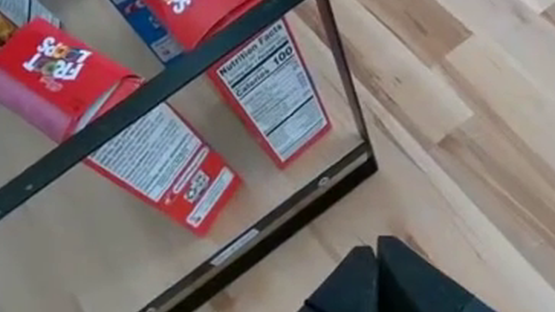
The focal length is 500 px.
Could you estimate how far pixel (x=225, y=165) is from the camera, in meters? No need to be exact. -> around 0.28 m
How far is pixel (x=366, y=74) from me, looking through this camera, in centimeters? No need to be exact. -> around 37 cm
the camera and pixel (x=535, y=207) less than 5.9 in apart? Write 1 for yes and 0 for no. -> 0
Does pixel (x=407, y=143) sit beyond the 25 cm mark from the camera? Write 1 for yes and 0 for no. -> 1
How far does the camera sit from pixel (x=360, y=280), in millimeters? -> around 79 mm
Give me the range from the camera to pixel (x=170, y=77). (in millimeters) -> around 179 mm
